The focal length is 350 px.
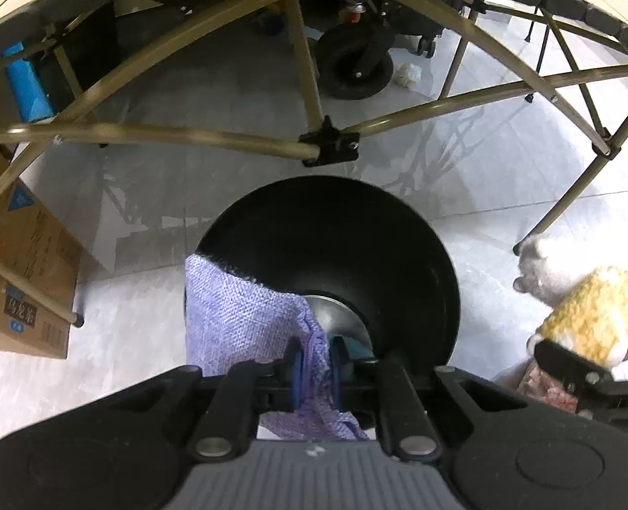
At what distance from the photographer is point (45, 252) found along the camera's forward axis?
436 millimetres

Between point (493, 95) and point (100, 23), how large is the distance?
0.673 m

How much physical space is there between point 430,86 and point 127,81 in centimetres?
83.7

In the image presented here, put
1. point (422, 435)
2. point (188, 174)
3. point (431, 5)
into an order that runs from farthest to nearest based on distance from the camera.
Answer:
point (188, 174) > point (431, 5) > point (422, 435)

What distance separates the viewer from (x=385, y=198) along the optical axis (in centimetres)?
30.7

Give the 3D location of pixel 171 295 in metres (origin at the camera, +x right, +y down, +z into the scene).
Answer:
(-0.232, 0.065, 0.535)

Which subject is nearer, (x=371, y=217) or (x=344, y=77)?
(x=371, y=217)

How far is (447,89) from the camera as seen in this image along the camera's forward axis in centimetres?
73.1

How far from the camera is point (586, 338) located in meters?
0.136

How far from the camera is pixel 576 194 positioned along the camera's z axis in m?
0.424

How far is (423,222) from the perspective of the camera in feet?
0.950

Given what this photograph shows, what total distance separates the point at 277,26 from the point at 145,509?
3.697ft

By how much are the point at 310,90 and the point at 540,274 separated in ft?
0.786

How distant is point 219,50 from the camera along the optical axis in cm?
85.1

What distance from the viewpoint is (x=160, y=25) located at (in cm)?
93.2

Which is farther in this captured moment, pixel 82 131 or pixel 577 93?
pixel 577 93

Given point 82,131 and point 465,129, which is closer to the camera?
point 82,131

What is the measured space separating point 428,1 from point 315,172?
0.508m

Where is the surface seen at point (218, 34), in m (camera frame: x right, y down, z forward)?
(-0.296, -0.683, 0.895)

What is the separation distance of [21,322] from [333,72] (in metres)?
0.757

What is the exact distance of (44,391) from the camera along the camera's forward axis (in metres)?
0.437

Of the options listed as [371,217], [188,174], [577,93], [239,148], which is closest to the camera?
[239,148]

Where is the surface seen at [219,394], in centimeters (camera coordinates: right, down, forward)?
(-2.3, 3.4, 7.7)
